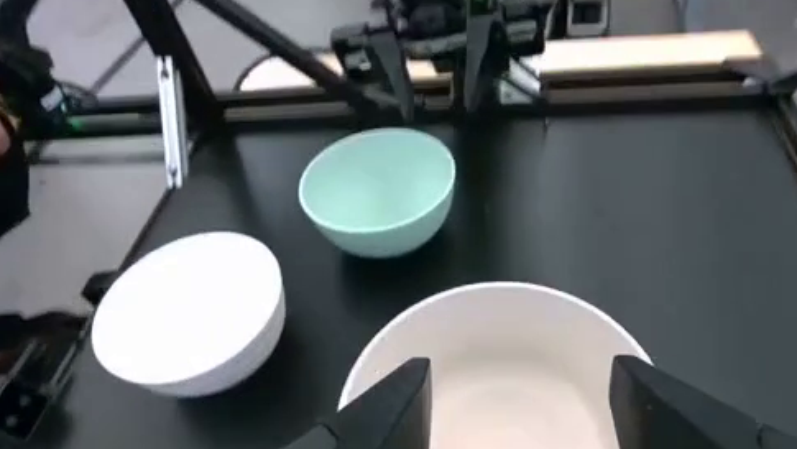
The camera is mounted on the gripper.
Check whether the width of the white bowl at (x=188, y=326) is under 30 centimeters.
Yes.

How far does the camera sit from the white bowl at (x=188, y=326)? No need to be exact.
48 centimeters.

